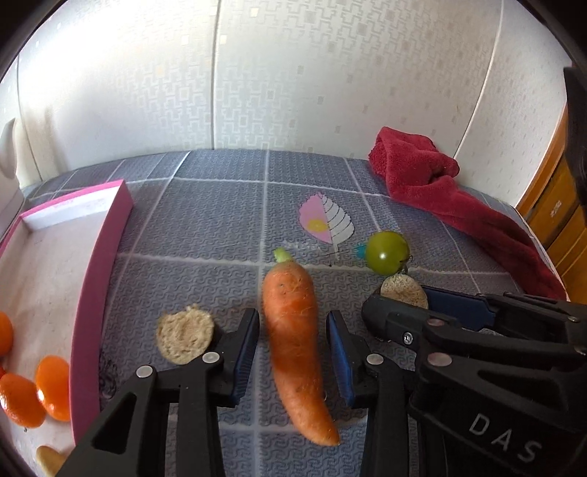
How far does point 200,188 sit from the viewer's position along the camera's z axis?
0.202 metres

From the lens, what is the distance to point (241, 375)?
7.4cm

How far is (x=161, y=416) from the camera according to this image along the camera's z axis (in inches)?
2.08

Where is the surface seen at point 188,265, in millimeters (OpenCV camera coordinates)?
(-72, 6, 145)

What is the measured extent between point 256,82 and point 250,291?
23.7 centimetres

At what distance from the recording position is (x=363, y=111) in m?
0.242

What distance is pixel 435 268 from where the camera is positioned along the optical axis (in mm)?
177

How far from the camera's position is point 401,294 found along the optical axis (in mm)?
111

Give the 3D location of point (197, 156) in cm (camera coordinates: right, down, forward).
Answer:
(-11.5, -12.2, 24.1)

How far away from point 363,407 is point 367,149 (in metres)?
0.318

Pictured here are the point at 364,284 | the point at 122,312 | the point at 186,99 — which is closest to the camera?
the point at 122,312

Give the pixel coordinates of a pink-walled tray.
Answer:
(95, 293)

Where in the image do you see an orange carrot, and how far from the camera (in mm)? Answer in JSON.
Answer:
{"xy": [293, 348], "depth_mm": 96}

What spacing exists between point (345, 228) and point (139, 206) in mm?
192

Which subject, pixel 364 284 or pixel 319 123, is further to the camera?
pixel 319 123

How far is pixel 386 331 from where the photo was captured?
0.295 ft

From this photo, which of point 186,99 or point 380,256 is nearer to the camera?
point 380,256

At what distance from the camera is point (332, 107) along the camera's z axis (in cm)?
23.8

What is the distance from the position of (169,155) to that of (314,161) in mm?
188
